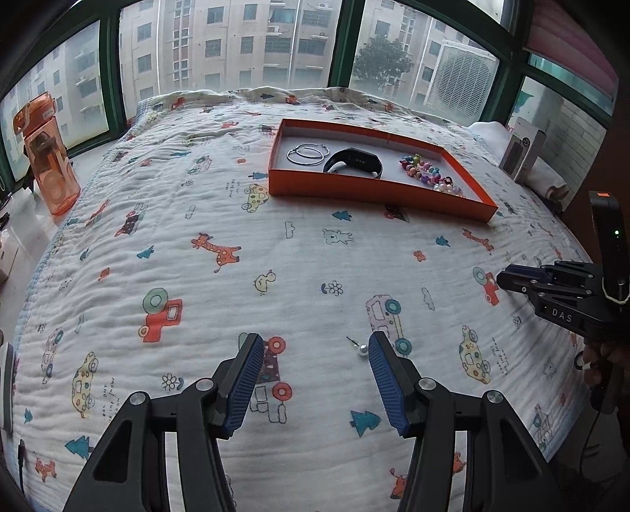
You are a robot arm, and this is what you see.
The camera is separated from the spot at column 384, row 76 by 50.2 centimeters.
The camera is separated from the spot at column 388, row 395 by 7.9 centimeters.
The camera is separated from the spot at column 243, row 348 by 10.4 centimeters.
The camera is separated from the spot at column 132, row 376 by 11.4 centimeters.
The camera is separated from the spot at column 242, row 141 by 32.5 centimeters.
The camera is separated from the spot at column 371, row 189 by 24.0 centimeters.
